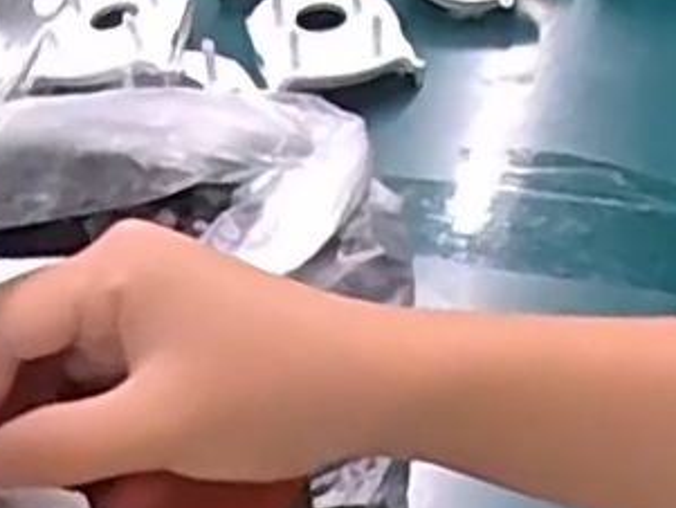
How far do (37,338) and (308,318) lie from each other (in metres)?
0.067

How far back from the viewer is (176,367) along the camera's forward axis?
329mm

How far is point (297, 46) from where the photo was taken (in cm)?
58.7

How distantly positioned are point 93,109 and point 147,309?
0.201 metres

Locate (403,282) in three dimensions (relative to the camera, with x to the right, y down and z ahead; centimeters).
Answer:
(2.3, 1.0, 47.9)

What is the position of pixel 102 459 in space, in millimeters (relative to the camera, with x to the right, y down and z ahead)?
(-57, 50, 330)

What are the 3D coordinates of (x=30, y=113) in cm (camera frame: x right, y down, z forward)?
(-11.2, -5.1, 50.0)

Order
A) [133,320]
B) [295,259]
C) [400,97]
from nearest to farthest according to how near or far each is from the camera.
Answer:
[133,320]
[295,259]
[400,97]

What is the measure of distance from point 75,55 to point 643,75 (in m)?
0.244

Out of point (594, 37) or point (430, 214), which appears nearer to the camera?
point (430, 214)

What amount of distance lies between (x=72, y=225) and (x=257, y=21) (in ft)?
0.489

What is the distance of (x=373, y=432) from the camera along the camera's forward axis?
0.346 meters

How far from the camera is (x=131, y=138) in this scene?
0.518m

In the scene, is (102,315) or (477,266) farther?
(477,266)

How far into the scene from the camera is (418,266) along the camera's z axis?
0.505m

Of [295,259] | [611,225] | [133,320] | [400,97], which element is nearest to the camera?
[133,320]

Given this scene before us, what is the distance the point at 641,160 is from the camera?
555 mm

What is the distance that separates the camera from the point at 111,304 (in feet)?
1.081

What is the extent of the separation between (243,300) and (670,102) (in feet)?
0.978

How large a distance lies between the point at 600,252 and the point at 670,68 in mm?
118

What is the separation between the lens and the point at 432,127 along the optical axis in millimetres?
576

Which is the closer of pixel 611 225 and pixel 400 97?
pixel 611 225

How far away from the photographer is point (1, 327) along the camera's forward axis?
1.082ft
